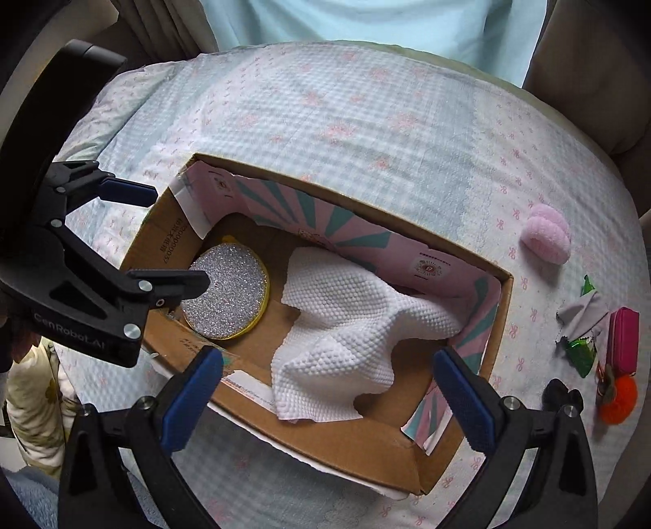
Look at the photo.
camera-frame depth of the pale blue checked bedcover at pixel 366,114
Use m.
0.330
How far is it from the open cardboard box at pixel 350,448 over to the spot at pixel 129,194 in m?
0.251
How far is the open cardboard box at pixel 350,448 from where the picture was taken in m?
0.143
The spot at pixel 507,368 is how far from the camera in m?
0.206
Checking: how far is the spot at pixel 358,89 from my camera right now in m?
0.354
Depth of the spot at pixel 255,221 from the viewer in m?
0.276
